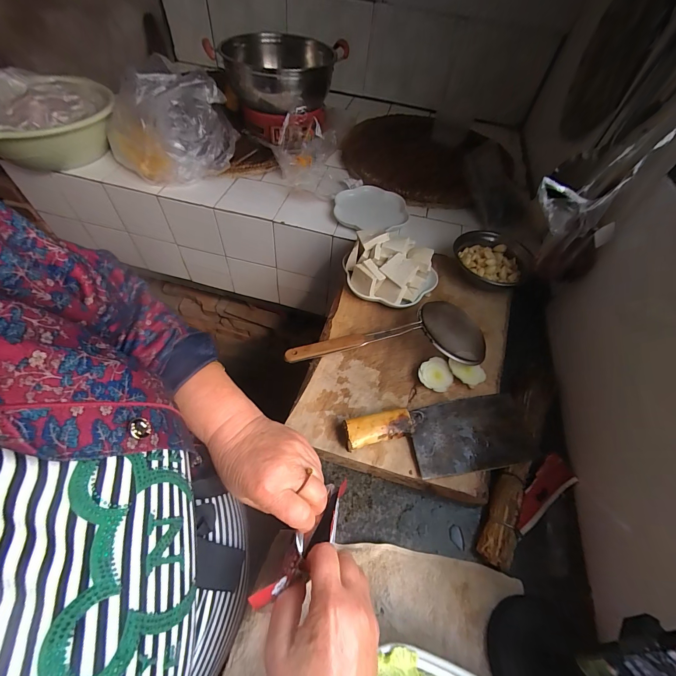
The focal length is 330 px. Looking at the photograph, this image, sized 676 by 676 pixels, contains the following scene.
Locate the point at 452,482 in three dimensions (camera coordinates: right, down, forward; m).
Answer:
(0.158, 0.199, 0.449)

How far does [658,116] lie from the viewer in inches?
18.89

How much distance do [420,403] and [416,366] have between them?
6.6 cm

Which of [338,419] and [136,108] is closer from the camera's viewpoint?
[338,419]

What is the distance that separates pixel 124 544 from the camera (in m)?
0.185

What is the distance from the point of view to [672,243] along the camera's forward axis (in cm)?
54.4

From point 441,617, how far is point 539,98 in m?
1.651

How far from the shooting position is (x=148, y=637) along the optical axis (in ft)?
0.563

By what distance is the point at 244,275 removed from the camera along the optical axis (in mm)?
972

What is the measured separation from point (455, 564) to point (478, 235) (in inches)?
24.68

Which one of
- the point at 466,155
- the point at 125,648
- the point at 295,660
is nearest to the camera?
the point at 125,648

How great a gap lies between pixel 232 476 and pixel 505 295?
626mm

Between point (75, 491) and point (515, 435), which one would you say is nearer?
point (75, 491)

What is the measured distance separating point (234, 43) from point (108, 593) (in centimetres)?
114.6

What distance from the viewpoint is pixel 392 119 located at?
46.52 inches

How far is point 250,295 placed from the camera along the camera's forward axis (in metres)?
1.044

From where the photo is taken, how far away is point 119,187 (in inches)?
31.84

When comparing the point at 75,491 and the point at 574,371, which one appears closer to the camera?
the point at 75,491

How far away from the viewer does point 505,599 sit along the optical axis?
40.9 centimetres

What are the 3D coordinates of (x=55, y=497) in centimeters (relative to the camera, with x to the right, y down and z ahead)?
(-14.5, 8.2, 16.8)

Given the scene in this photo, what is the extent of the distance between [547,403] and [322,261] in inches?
23.26

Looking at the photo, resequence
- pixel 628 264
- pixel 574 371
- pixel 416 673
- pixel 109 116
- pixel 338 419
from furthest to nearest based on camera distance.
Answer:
1. pixel 109 116
2. pixel 574 371
3. pixel 628 264
4. pixel 338 419
5. pixel 416 673

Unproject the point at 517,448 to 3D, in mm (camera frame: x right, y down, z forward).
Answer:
(270, 167, 492)
